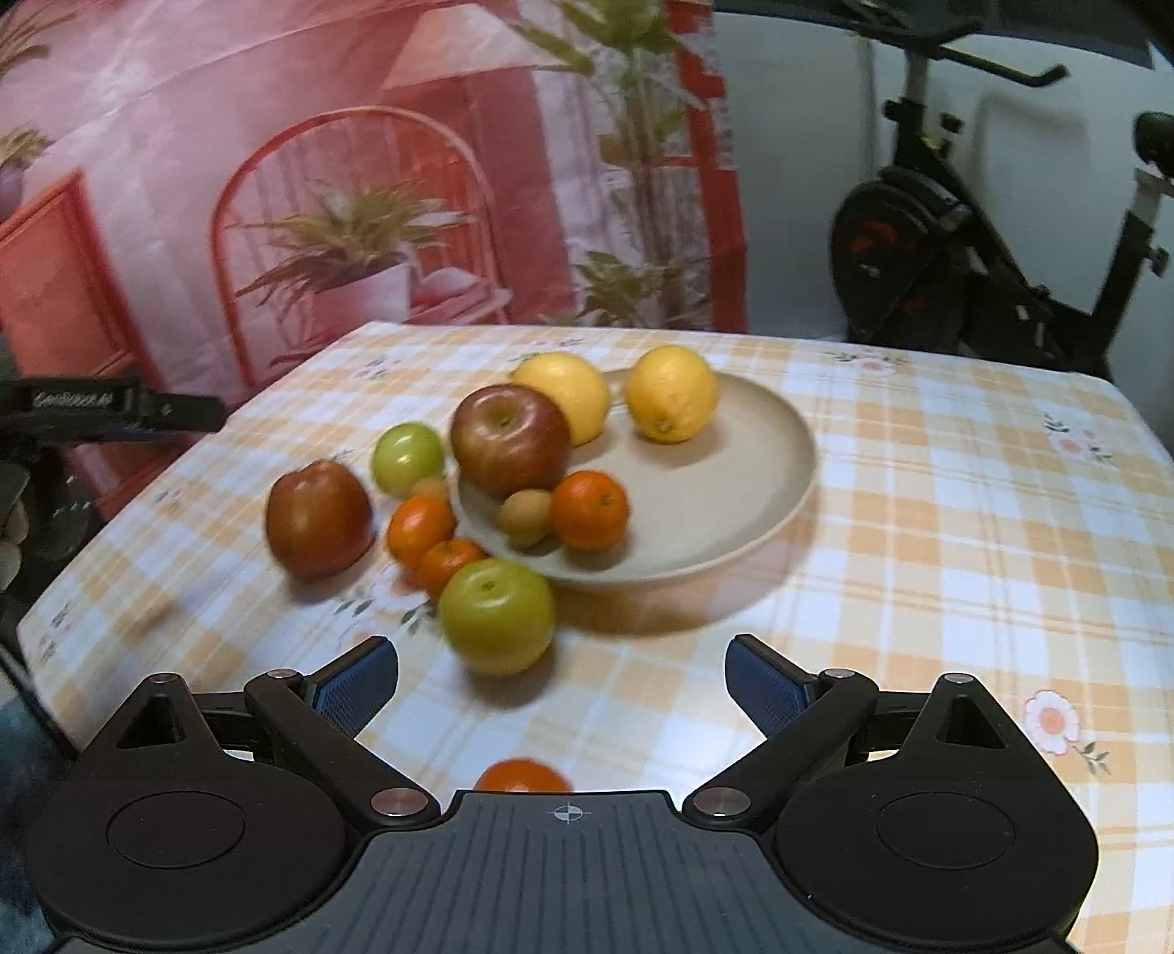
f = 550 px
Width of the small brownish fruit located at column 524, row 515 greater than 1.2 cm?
yes
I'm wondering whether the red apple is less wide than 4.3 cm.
no
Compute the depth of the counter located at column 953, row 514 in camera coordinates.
23.5 cm.
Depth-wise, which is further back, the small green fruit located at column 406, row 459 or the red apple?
My answer is the small green fruit.
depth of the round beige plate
Depth: 29.0 cm.
